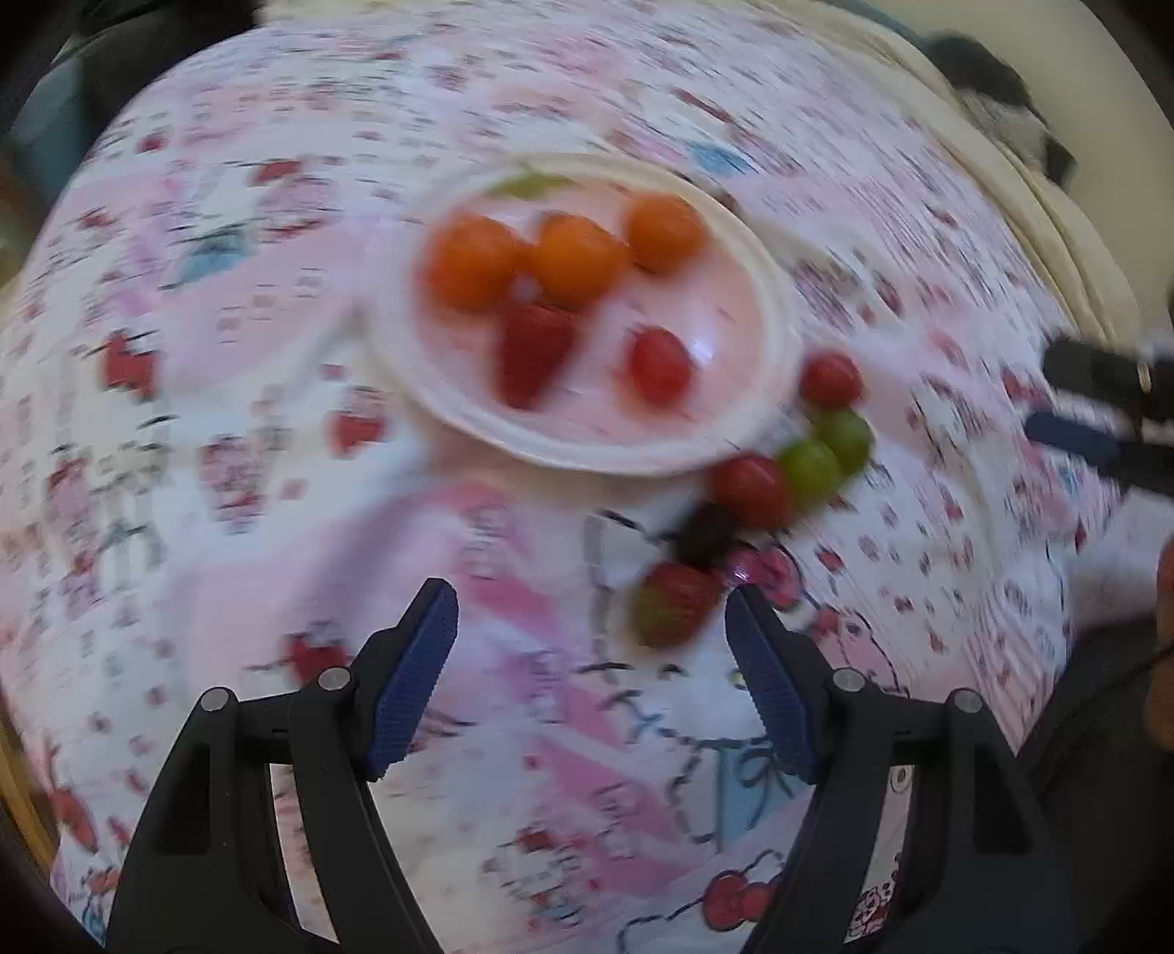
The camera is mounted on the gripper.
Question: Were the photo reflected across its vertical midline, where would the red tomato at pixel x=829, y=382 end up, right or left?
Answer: left

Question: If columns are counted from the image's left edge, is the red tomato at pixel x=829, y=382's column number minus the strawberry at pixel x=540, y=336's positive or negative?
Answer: positive

